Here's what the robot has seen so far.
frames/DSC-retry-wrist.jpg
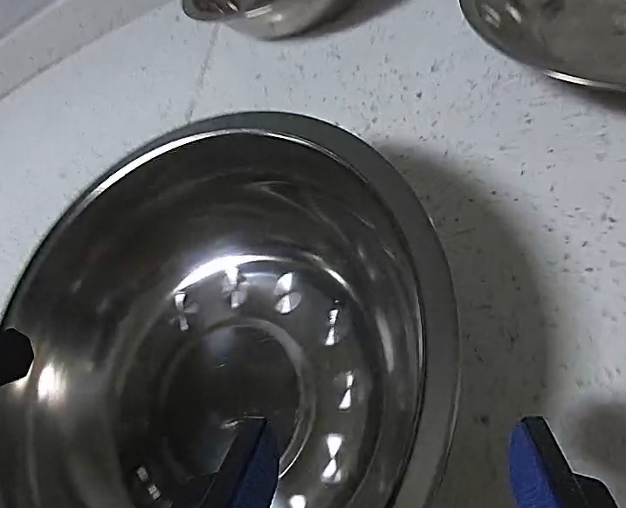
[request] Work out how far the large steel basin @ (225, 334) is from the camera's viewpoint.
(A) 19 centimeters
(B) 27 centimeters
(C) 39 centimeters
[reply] (A)
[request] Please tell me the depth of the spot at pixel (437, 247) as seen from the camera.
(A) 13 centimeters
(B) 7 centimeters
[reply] (A)
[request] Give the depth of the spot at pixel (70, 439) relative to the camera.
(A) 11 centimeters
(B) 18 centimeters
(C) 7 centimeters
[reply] (B)
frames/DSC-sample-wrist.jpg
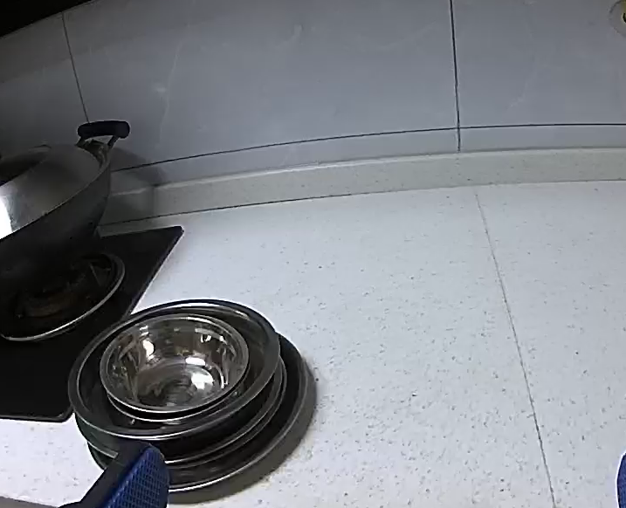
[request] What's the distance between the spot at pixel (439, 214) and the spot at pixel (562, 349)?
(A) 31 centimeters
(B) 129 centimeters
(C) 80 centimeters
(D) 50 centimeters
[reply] (A)
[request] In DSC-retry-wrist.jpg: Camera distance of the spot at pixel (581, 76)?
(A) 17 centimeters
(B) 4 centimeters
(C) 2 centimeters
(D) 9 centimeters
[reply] (A)
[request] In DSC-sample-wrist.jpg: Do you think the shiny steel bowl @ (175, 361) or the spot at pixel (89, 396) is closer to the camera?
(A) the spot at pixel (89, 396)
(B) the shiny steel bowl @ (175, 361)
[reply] (A)
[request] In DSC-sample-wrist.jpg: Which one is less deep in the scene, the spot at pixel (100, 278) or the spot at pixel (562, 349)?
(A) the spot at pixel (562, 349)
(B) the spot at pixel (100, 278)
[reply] (A)
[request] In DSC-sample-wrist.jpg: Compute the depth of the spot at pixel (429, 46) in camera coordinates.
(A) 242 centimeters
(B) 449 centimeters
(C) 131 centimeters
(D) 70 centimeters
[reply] (D)
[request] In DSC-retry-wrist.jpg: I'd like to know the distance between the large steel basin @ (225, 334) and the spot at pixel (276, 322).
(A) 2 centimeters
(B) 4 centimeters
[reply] (A)
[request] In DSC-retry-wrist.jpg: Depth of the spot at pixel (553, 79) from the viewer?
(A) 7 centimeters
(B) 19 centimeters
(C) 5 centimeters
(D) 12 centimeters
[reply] (B)
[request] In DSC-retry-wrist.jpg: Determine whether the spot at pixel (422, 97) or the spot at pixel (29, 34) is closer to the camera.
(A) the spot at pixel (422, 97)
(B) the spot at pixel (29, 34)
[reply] (A)
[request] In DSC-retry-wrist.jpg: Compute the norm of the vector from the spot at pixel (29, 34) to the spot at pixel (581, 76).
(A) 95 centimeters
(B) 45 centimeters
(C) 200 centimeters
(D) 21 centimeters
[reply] (B)
